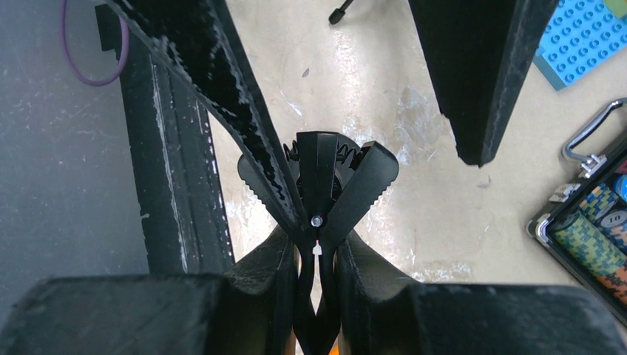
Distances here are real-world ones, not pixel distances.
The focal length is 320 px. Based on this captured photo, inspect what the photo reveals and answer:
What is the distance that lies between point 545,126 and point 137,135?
20.95 inches

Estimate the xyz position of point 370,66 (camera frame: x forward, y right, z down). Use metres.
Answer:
(0.422, 0.067, -0.152)

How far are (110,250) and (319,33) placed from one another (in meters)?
0.402

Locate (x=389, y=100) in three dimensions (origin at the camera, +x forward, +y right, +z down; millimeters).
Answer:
(418, 91, -105)

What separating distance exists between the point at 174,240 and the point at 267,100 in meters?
0.222

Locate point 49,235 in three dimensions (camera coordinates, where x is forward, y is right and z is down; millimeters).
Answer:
(431, -367, 73)

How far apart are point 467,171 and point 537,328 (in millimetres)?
409

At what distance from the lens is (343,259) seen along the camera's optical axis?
0.095 metres

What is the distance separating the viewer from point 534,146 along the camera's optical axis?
40.3cm

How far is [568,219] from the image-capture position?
36.3 centimetres

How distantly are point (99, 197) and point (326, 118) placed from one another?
324mm

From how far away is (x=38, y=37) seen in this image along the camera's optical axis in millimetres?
446

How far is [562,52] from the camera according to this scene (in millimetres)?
385

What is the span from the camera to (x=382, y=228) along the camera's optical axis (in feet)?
1.348

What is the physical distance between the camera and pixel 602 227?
0.369 m

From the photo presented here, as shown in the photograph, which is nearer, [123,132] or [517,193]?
[517,193]

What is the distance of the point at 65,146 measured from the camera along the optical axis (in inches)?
17.15

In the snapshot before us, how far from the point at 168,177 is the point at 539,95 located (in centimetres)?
49.3

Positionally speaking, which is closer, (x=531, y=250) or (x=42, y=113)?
(x=531, y=250)

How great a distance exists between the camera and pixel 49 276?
42.8 centimetres
